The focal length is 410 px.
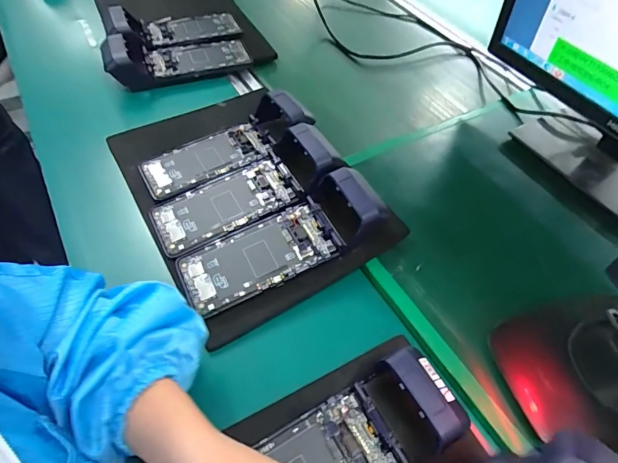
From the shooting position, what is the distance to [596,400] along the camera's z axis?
1.186ft

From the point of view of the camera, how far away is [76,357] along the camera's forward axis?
286mm

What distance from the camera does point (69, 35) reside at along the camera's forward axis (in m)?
0.792

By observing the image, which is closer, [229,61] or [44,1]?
[229,61]

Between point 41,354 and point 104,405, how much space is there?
57mm

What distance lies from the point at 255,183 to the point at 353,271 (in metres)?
0.154

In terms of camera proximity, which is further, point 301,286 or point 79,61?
point 79,61

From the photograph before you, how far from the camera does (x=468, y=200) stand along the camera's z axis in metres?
0.522

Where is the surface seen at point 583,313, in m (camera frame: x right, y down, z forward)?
(0.265, 0.080, 0.399)

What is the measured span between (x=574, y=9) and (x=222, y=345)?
1.847 ft

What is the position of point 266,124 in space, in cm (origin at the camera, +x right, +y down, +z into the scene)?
(-6.0, -15.2, 58.5)

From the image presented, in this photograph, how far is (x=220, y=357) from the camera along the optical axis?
1.334 ft

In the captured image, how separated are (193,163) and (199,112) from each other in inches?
5.29

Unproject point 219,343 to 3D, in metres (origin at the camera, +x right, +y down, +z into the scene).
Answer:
(-0.087, 0.108, 0.401)

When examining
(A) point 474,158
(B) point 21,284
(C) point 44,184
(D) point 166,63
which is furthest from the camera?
(C) point 44,184

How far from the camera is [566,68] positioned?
542mm

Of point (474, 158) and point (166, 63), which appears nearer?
point (474, 158)

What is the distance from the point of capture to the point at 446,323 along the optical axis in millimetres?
419

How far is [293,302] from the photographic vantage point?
430 mm

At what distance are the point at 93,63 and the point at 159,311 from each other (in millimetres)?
714

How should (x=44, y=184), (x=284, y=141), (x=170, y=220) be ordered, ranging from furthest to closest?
(x=44, y=184) > (x=284, y=141) > (x=170, y=220)

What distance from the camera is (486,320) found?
1.362ft

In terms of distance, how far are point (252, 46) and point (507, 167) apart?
18.04 inches
